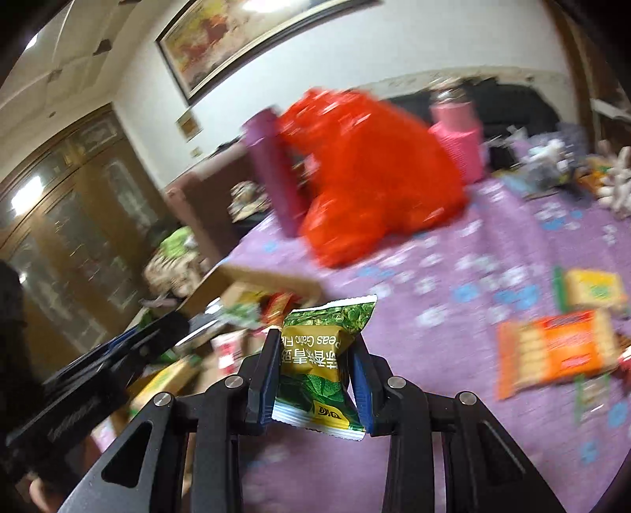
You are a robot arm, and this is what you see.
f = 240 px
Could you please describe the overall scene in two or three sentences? A black gripper holds a small green and gold packet over a purple cloth-covered surface in a room. Around it are a cardboard box of packaged items, a bright red-orange plastic bag, pink and purple bottles, and several snack packs. A framed picture hangs on the pale wall, and wooden doors with glass panels stand at the left.
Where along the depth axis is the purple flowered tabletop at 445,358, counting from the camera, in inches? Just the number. 6.8
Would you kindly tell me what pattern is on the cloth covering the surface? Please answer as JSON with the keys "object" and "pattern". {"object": "cloth", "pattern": "floral"}
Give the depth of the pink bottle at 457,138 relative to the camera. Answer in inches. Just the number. 11.6
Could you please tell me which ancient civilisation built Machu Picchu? Machu Picchu was built by the Inca civilisation.
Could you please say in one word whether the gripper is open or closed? Closed
